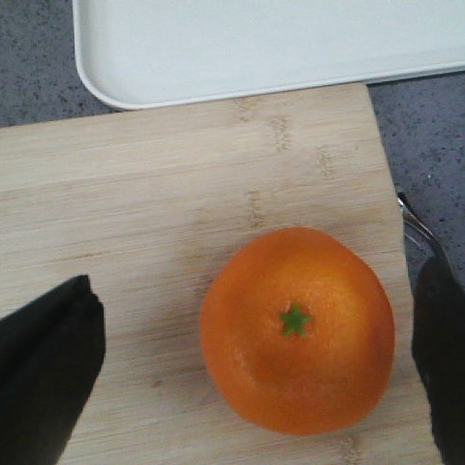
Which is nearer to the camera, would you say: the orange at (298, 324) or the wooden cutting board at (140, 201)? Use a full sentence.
Of the orange at (298, 324) and the wooden cutting board at (140, 201), nearest the camera position is the orange.
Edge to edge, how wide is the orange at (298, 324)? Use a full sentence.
The width of the orange at (298, 324) is 7.0 centimetres.
